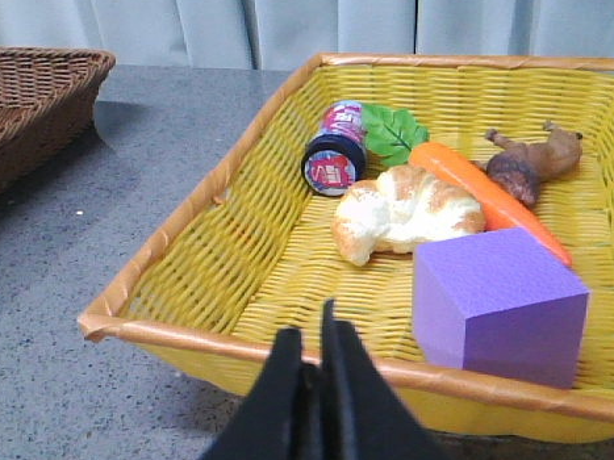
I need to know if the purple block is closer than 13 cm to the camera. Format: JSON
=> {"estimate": false}
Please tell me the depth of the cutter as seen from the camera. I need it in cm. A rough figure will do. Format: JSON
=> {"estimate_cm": null}
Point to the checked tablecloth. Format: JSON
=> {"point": null}
